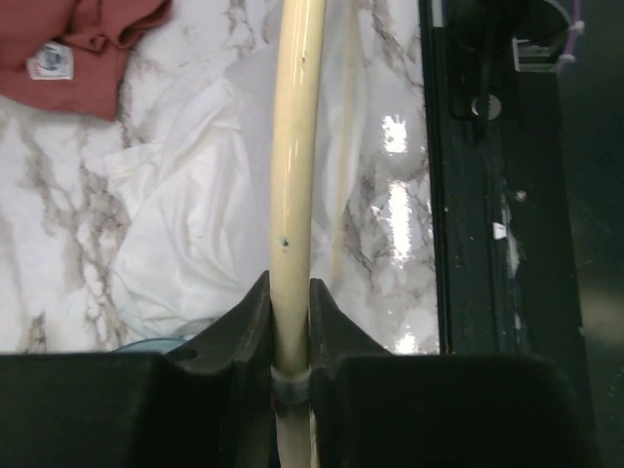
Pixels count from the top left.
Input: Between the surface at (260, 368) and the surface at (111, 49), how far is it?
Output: approx. 43.6 centimeters
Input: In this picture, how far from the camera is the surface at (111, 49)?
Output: approx. 39.9 centimeters
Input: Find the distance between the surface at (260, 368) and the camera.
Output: approx. 9.0 centimeters
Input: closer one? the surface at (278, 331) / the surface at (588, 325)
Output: the surface at (278, 331)
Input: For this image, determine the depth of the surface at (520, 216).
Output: approx. 37.4 centimeters
